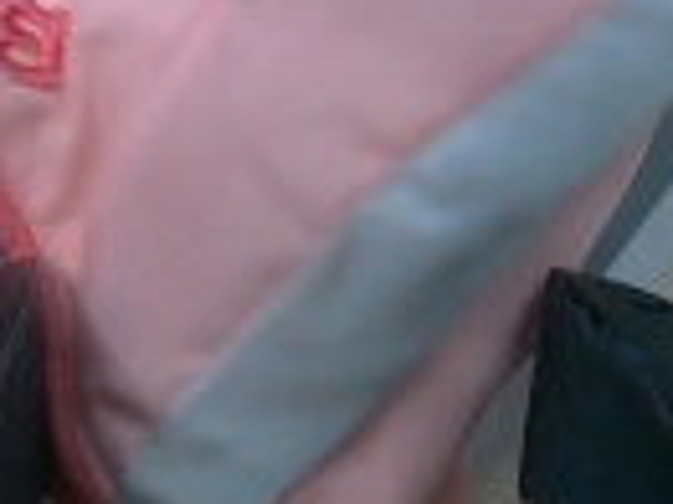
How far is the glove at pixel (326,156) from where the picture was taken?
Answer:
That's 7.8 centimeters.
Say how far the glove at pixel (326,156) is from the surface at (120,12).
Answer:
Around 2.2 centimeters, point to point.
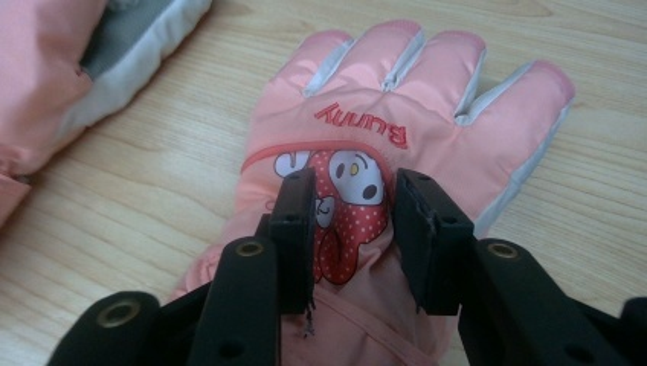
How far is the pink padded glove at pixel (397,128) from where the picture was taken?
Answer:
That's 11.6 centimeters.
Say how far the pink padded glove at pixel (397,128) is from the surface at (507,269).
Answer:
Around 6.5 centimeters, point to point.
